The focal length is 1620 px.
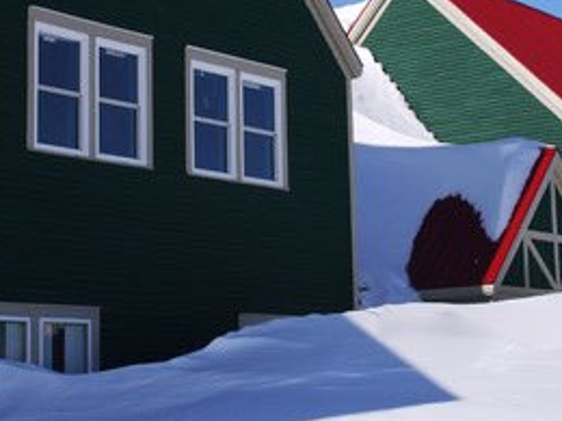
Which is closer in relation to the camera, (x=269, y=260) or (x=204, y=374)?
(x=204, y=374)

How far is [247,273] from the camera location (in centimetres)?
2150

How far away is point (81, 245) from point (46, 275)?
0.69m

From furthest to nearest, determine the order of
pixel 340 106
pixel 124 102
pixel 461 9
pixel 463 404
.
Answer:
pixel 461 9 > pixel 340 106 > pixel 124 102 > pixel 463 404

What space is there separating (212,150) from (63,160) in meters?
2.91

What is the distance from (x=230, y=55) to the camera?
21.7m

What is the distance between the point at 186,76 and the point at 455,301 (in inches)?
317

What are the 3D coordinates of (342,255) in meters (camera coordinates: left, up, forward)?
(-0.88, -0.65, 23.22)

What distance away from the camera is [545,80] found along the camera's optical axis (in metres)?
32.9

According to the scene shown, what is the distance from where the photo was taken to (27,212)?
18469mm

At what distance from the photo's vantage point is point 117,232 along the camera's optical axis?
773 inches

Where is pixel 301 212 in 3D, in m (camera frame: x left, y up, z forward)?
(-0.29, -0.03, 22.61)

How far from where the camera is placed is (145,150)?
20.2m

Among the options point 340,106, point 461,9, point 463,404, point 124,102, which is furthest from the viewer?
point 461,9

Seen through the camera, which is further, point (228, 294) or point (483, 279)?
point (483, 279)

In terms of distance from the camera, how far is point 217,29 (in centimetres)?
2160

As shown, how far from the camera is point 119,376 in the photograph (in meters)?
16.8

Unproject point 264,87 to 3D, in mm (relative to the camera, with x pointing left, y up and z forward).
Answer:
(225, 1710, 22389)

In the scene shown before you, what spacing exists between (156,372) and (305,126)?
268 inches

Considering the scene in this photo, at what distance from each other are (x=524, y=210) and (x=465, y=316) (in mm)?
7426

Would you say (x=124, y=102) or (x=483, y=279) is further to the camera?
(x=483, y=279)

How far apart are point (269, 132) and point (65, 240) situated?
4.42 metres

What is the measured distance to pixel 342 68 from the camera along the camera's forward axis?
78.2 ft
